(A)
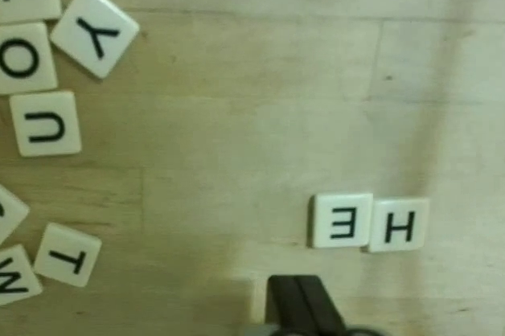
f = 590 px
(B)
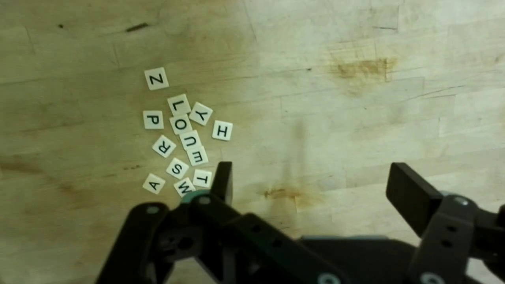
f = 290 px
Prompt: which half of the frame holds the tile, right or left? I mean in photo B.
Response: left

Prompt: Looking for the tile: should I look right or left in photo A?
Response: left

